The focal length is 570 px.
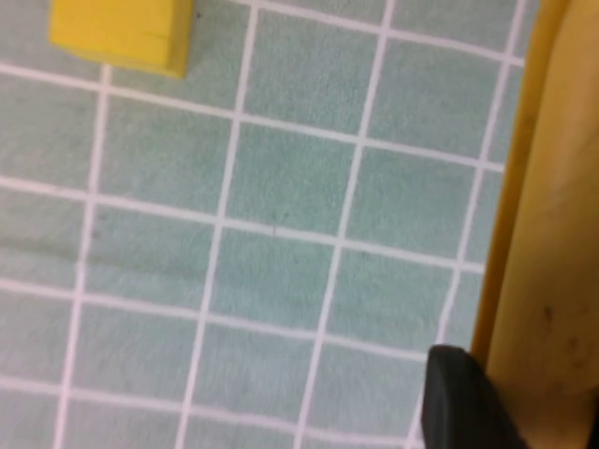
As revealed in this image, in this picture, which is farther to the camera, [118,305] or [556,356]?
[118,305]

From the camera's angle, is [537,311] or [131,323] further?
[131,323]

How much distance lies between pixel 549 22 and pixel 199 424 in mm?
194

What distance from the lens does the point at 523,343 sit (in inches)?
4.27

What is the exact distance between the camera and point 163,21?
0.567 feet

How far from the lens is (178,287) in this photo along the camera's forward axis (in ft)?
0.730

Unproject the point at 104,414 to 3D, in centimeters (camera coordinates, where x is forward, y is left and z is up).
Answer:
(22.9, 7.7, -7.1)

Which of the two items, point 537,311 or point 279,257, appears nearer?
point 537,311

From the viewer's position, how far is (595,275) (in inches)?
4.08

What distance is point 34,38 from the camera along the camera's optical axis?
8.04 inches

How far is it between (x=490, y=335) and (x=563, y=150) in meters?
0.040

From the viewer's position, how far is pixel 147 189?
0.216 m

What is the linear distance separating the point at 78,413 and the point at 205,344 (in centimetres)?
5.8

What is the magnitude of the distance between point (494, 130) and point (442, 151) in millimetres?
22

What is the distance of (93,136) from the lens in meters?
0.211

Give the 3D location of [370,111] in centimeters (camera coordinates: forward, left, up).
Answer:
(22.0, -2.8, 4.8)

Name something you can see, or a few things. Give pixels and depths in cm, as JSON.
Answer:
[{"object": "brush handle", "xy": [551, 235], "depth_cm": 10.4}, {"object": "cube", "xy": [117, 34], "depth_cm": 17.3}]

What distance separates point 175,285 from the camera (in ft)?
0.730
